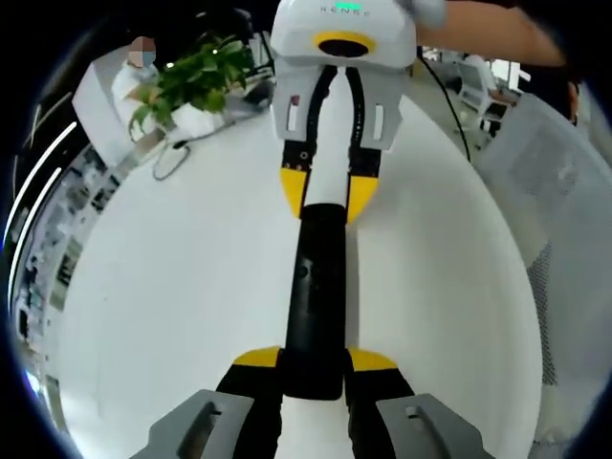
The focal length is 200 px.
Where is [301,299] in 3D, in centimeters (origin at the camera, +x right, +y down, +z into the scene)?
(-0.9, 3.6, 12.9)

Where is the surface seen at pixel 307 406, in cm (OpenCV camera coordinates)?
(-0.7, 13.0, 12.4)

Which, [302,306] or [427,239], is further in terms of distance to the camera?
[427,239]

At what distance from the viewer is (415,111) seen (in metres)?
0.319

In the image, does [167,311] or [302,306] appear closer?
[302,306]

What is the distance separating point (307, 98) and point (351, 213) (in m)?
0.100

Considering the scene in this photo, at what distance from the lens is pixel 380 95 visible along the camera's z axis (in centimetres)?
10.7

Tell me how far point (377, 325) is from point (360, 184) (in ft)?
0.374

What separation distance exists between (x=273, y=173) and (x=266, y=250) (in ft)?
0.420

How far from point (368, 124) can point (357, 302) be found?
14.0 cm

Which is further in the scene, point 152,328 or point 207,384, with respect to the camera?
point 152,328

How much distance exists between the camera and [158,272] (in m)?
0.228

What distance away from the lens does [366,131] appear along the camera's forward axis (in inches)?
5.03

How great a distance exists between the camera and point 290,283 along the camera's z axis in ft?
0.605

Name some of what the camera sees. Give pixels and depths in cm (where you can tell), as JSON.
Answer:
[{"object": "white table", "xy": [163, 296], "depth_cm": 20.5}, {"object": "potted green plant", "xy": [196, 76]}, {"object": "looped white cable", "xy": [172, 158]}, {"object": "long black remote control", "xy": [314, 296], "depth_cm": 12.8}, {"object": "person", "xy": [134, 81]}, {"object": "small button", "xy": [304, 271], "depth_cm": 14.0}]

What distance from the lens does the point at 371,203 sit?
0.701ft

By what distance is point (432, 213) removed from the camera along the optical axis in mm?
191

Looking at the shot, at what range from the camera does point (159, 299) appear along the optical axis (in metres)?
0.204
